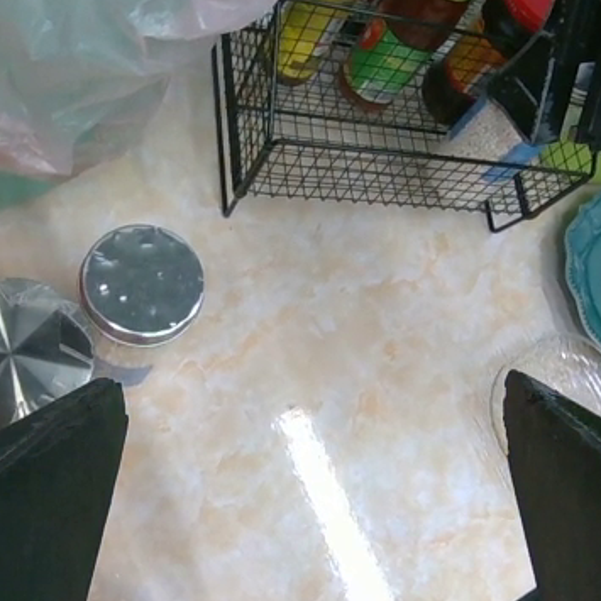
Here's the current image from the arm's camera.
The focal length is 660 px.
If a spotlight crossed the photo starting at the right edge, would it light the red-lidded jar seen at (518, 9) before or after lighting the centre? -> before
Taking rightward in the camera view as positive, is the sideways position of the red-lidded jar minus that of the gripper negative or positive? -> positive
